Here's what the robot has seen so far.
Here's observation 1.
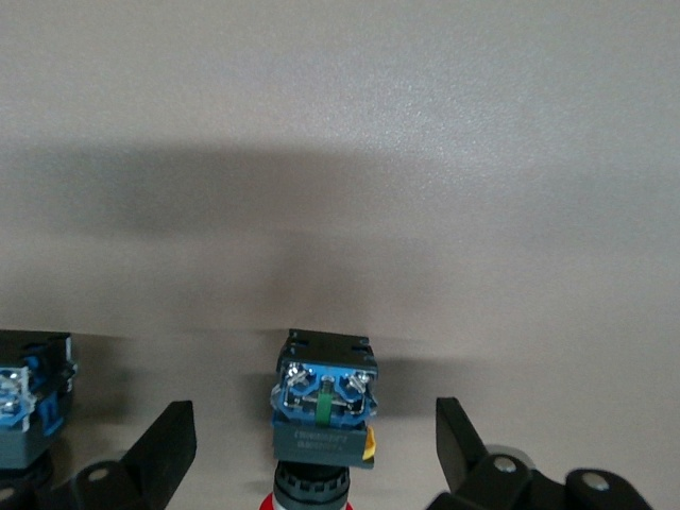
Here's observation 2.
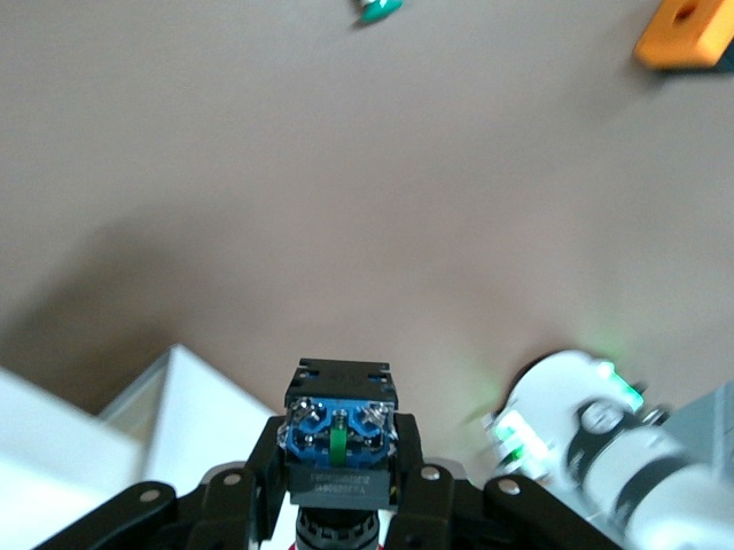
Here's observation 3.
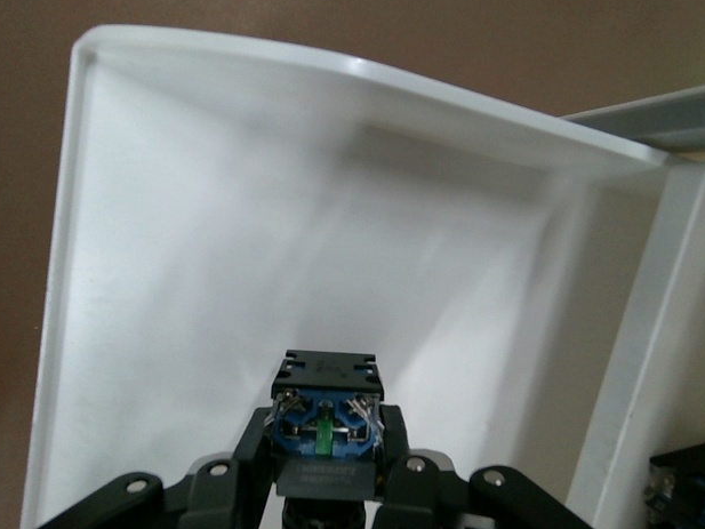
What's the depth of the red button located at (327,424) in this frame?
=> 13.6 cm
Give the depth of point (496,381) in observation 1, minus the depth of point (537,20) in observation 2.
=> -26.9 cm
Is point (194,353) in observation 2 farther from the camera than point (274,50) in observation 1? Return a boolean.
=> True
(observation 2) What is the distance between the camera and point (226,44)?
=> 37.5 cm
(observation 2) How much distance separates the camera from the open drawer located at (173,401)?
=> 37.6 cm
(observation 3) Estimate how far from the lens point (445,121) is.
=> 14.4 cm
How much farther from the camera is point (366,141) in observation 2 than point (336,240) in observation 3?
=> 24.6 cm
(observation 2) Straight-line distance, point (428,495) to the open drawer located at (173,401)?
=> 32.8 cm
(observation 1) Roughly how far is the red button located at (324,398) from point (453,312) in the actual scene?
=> 6.0 cm
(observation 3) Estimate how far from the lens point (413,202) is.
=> 19.3 cm
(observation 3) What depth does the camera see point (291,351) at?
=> 16.3 cm
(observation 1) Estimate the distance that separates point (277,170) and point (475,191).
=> 7.2 cm
